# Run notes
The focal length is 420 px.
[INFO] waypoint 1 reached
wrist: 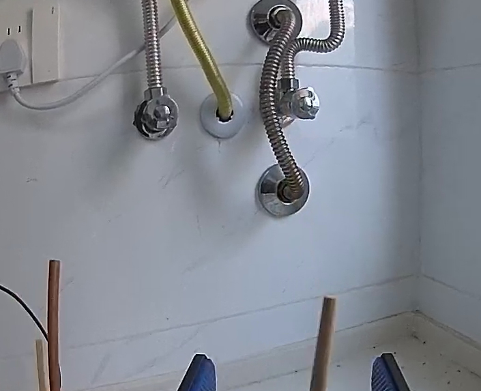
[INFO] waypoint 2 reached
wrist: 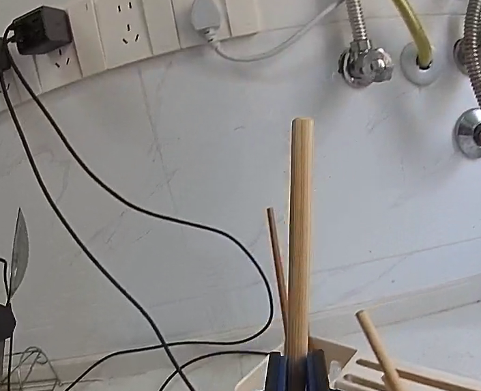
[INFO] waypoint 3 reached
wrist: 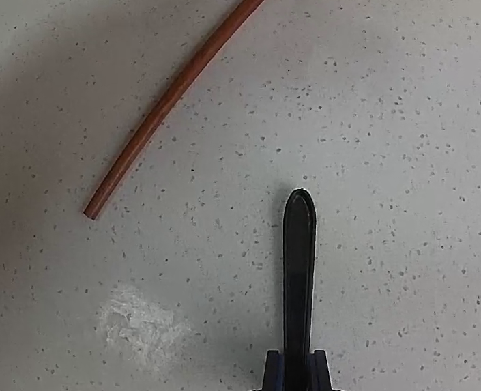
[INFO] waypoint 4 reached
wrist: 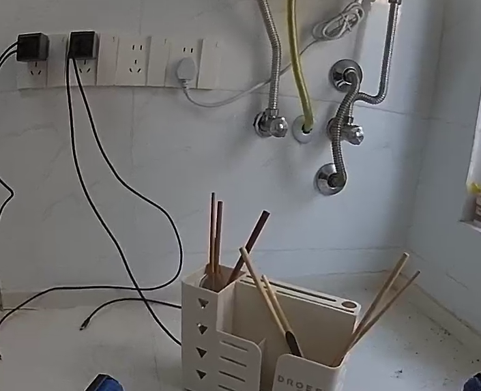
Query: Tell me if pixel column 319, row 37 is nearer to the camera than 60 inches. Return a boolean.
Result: true
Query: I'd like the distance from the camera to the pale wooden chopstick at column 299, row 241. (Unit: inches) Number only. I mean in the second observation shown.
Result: 4.6
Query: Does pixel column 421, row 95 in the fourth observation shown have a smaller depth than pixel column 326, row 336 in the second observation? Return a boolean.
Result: false
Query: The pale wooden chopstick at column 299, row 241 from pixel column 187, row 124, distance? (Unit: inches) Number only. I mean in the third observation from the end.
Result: 14.7
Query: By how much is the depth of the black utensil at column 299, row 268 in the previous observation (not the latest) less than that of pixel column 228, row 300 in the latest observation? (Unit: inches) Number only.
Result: 14.5
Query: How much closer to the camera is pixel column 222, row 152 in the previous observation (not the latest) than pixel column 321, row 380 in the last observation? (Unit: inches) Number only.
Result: 10.8
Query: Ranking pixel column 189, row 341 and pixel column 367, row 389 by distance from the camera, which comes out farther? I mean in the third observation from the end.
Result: pixel column 189, row 341
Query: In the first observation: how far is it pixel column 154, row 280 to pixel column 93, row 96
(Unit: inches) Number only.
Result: 8.6
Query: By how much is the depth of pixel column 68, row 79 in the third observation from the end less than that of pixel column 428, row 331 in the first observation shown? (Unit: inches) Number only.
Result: 4.3
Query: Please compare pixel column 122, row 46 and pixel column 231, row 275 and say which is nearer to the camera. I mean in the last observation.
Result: pixel column 231, row 275
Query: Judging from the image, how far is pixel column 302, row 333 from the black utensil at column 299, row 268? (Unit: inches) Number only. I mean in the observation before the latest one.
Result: 0.9
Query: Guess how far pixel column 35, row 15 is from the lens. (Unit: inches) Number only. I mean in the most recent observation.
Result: 23.7
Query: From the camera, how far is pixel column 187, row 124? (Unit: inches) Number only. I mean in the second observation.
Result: 18.5
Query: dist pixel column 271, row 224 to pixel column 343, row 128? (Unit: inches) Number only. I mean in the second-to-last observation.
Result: 1.8
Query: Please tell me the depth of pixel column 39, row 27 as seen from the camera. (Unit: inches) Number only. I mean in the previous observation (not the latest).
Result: 7.5
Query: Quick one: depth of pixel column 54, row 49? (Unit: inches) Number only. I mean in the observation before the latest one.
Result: 7.3
